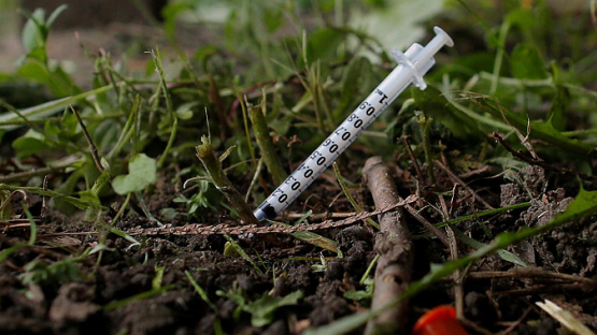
### For this image, determine the depth of the plant stem at 223,180. Give it in cm.
30.9

### Along the camera's viewing axis, how much farther is the syringe at 356,121 than the spot at 146,307 in cm?
7.9

### Pick the farther one: the spot at 465,135 or the spot at 562,320.
spot at 465,135

### What distance separates the wooden twig at 387,277 from the camera in cm?
26.7

### Please estimate how far the wooden twig at 387,277 lies from the spot at 543,249. Give it in cm.
7.1

### What's the z-distance of the clover-like leaf at 136,175 from the camera in cm?
28.9

### At what distance from the camera does the spot at 543,249 appear in cm?
29.8

